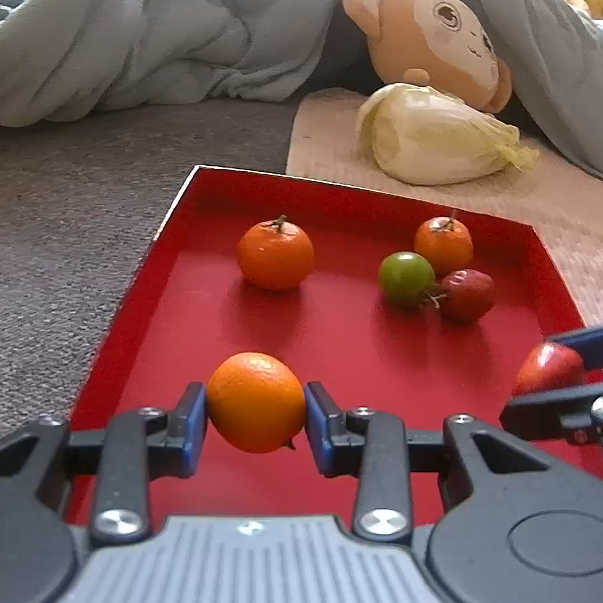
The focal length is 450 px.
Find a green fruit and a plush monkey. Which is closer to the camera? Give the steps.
Green fruit: at (407, 278), depth ~ 23.4 cm
Plush monkey: at (434, 40), depth ~ 38.9 cm
Depths: 23.4 < 38.9
Closer to the camera: green fruit
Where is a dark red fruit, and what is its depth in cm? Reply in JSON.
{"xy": [467, 295], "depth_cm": 22.6}
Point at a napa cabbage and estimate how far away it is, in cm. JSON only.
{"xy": [434, 143], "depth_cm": 33.4}
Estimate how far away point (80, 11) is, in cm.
33.2
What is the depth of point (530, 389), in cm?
14.3
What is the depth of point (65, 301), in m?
0.239
